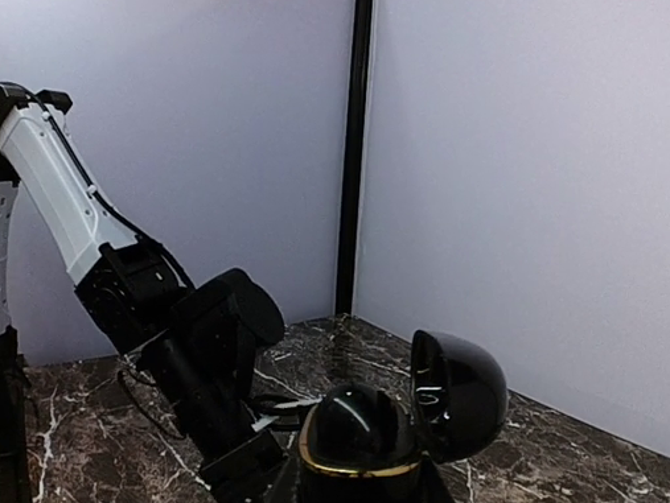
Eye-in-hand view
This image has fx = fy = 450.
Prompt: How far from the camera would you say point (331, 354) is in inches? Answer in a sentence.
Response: It's about 32.6 inches away.

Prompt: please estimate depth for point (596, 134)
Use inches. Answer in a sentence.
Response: I'd estimate 22.9 inches.

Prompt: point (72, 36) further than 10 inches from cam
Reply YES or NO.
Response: YES

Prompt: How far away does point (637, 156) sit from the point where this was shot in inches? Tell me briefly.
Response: Looks like 21.0 inches.

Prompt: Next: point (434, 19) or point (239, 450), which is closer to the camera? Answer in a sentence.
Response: I'd say point (239, 450).

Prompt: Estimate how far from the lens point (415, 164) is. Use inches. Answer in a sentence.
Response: The camera is 35.1 inches from point (415, 164).

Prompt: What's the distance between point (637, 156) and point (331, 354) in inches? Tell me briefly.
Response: Around 24.4 inches, point to point.

